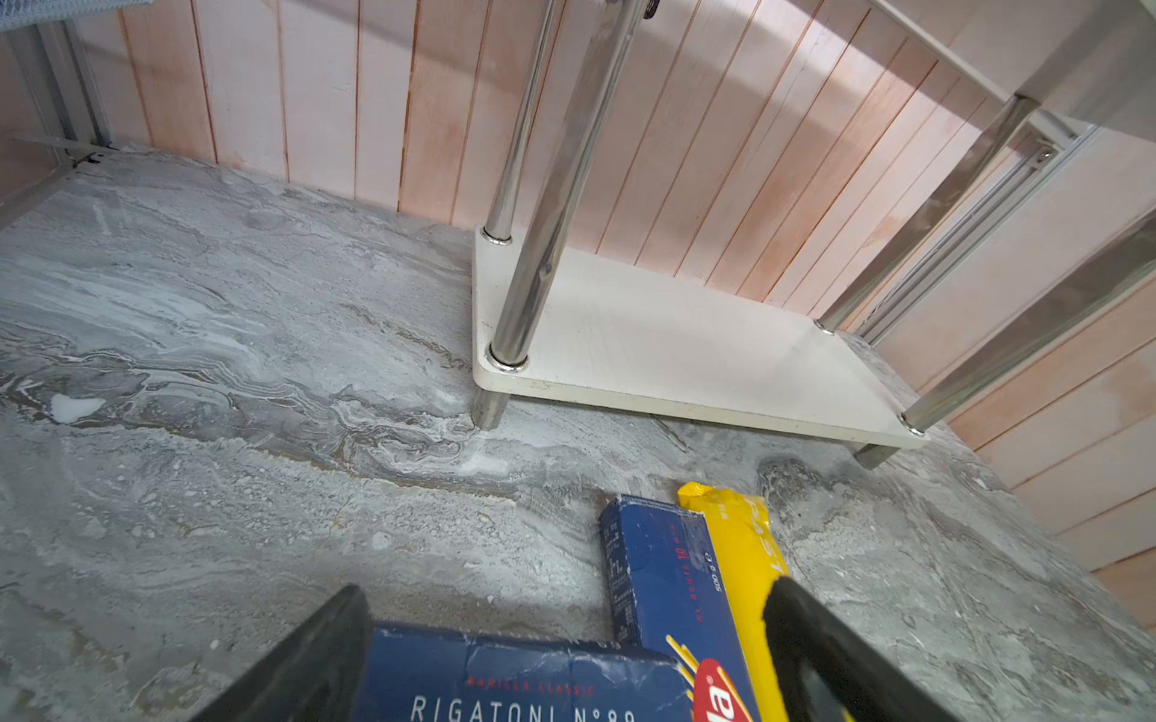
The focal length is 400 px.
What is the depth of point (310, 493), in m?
0.237
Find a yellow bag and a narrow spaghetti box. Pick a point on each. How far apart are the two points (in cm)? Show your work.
Yellow bag: at (752, 562), depth ≈ 28.7 cm
Narrow spaghetti box: at (668, 595), depth ≈ 23.3 cm
Gap in the image plane ≈ 7.4 cm
Depth gap = 28.7 − 23.3 = 5.4 cm
Total distance = √(gap in the image plane² + depth gap²) = √(7.4² + 5.4²) = 9.2 cm
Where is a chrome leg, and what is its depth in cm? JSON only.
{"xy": [1021, 106], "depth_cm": 38.9}
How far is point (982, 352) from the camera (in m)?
0.391
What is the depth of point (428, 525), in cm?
24.9
